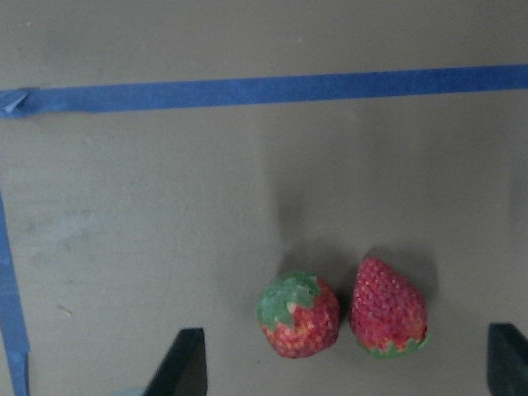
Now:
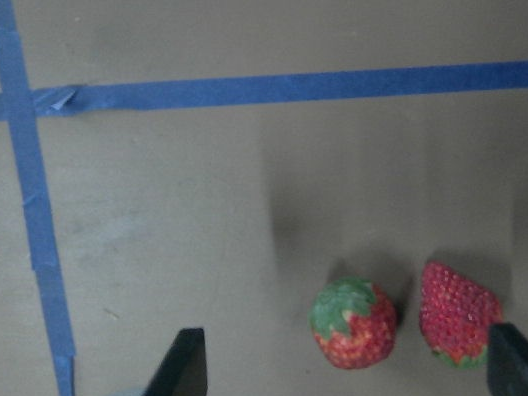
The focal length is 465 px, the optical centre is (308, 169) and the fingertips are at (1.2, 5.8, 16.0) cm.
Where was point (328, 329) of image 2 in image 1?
[273, 321]
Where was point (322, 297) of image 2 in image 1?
[269, 290]
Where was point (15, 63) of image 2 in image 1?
out of view
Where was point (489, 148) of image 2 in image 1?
[427, 149]
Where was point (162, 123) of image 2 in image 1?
[114, 125]
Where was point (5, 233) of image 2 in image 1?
out of view
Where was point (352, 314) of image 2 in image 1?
[296, 306]
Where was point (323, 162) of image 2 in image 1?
[271, 162]
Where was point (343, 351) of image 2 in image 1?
[287, 341]
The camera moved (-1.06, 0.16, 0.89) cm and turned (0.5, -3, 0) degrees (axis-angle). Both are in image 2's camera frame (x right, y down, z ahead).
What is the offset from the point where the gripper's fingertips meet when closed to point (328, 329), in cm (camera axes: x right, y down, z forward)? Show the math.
In image 1: (273, 321)
Lens distortion: small
Corrected for the turn = (273, 321) rotated by (-0.5, 3, 0) degrees = (297, 325)
Disparity in x = 297 - 328 = -31 px
Pixels from centre = 297 - 308 = -11 px
Depth = (focal length × move right - pixels from centre × move ahead) / disparity = (465 × (-1.06) - (-11) × 0.89) / (-31) = (-492.9 - (-9.79)) / (-31) = -483.11 / (-31) = 15.6 cm
Right of the camera = (x - centre x) × depth / focal length = (328 - 308) × 15.6 / 465 = 0.7 cm
Down from the camera = (y - centre y) × depth / focal length = (329 - 169) × 15.6 / 465 = 5.4 cm
From the fingertips = (right, down, depth) - fingertips = (0.7, 5.4, 15.6) - (1.2, 5.8, 16.0) = (-0.5, -0.4, -0.4) cm
Is that point where the fingertips would close? yes
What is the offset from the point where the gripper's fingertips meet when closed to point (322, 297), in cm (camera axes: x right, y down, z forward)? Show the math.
In image 1: (269, 290)
Lens distortion: small
Corrected for the turn = (269, 290) rotated by (-0.5, 3, 0) degrees = (293, 294)
Disparity in x = 293 - 322 = -29 px
Pixels from centre = 293 - 308 = -15 px
Depth = (focal length × move right - pixels from centre × move ahead) / disparity = (465 × (-1.06) - (-15) × 0.89) / (-29) = (-492.9 - (-13.35)) / (-29) = -479.55 / (-29) = 16.5 cm
Right of the camera = (x - centre x) × depth / focal length = (322 - 308) × 16.5 / 465 = 0.5 cm
Down from the camera = (y - centre y) × depth / focal length = (297 - 169) × 16.5 / 465 = 4.5 cm
From the fingertips = (right, down, depth) - fingertips = (0.5, 4.5, 16.5) - (1.2, 5.8, 16.0) = (-0.7, -1.3, 0.5) cm
Is that point where the fingertips would close? maybe
